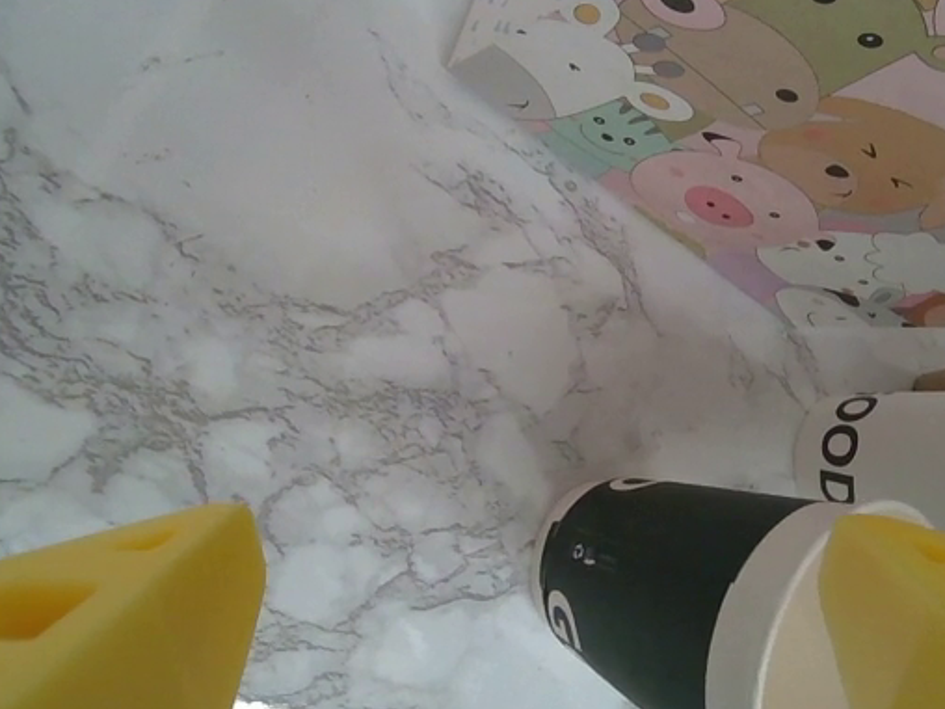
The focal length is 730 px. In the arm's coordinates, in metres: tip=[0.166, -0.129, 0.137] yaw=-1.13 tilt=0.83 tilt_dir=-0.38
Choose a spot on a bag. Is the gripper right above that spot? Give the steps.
Bag: pixel (836, 79)
Where the gripper would land: (248, 431)
Offset right in the image ~ 0.105 m
Offset up in the image ~ 0.091 m
Image right, in the arm's axes = (cos(yaw), sin(yaw)) = (cos(-1.13), sin(-1.13)) = (0.427, -0.904)
Image up, in the arm's axes = (-sin(yaw), cos(yaw)) = (0.904, 0.427)
Move = offset right * image right + offset up * image up = 0.105 * (0.427, -0.904) + 0.091 * (0.904, 0.427) = (0.127, -0.056) m
Goal = tip + move = (0.166, -0.129) + (0.127, -0.056) = (0.293, -0.185) m
Distance to move = sqrt(0.127**2 + (-0.056)**2) = 0.139 m
Lined up (within 0.02 m)? 0.139 >= 0.02, so no
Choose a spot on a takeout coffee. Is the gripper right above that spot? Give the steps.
Takeout coffee: pixel (685, 613)
Where the gripper would land: (248, 431)
Offset right in the image ~ 0.085 m
Offset up in the image ~ -0.042 m
Image right, in the arm's axes = (cos(yaw), sin(yaw)) = (cos(-1.13), sin(-1.13)) = (0.427, -0.904)
Image up, in the arm's axes = (-sin(yaw), cos(yaw)) = (0.904, 0.427)
Move = offset right * image right + offset up * image up = 0.085 * (0.427, -0.904) + (-0.042) * (0.904, 0.427) = (-0.002, -0.095) m
Goal = tip + move = (0.166, -0.129) + (-0.002, -0.095) = (0.164, -0.224) m
Distance to move = sqrt((-0.002)**2 + (-0.095)**2) = 0.095 m
Lined up (within 0.02 m)? 0.095 >= 0.02, so no
